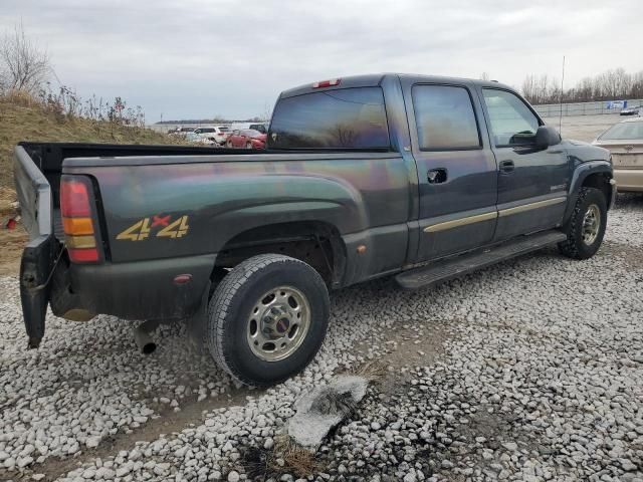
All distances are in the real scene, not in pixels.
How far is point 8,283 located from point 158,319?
3.21m

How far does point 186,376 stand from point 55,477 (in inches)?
36.9

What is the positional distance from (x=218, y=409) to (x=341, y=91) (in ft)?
8.06

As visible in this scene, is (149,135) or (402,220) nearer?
(402,220)

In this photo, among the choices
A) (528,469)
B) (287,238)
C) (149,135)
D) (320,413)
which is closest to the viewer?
(528,469)

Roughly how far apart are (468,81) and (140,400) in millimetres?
3497

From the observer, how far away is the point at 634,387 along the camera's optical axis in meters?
2.76

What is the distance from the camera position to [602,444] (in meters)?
2.29

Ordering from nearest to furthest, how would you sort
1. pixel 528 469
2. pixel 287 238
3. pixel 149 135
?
1. pixel 528 469
2. pixel 287 238
3. pixel 149 135

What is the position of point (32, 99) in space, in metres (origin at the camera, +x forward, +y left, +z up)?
(13.62, 8.33, 4.07)

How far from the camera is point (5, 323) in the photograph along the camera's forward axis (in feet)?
12.5

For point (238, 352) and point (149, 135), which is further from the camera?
point (149, 135)

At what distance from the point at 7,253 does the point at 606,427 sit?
6.47 meters

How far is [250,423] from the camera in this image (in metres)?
2.49

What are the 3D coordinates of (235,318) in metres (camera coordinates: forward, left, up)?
(2.58, 0.47, -0.43)

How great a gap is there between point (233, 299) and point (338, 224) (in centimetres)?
83

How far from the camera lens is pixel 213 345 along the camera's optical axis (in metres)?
2.63

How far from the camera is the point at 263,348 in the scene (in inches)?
111

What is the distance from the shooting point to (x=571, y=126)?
117 feet

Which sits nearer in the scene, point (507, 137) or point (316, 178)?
point (316, 178)

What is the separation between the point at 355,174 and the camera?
305 centimetres

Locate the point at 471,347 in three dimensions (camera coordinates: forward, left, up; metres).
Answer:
(3.30, -1.05, -0.75)

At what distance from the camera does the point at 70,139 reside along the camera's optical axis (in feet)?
38.4
